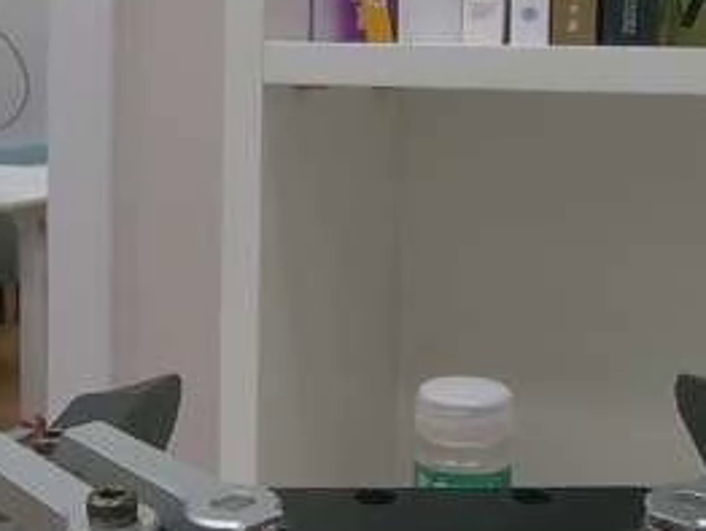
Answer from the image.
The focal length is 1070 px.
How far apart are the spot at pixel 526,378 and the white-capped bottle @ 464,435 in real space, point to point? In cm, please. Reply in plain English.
The spot at pixel 526,378 and the white-capped bottle @ 464,435 are 25.5 cm apart.

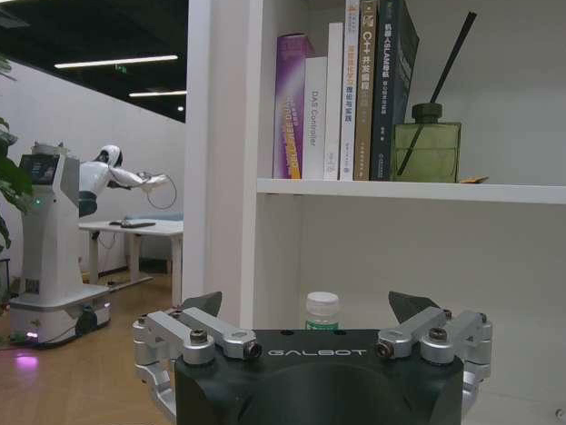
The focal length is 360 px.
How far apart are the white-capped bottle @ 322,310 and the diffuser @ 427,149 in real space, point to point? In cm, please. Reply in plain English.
The white-capped bottle @ 322,310 and the diffuser @ 427,149 are 27.1 cm apart.

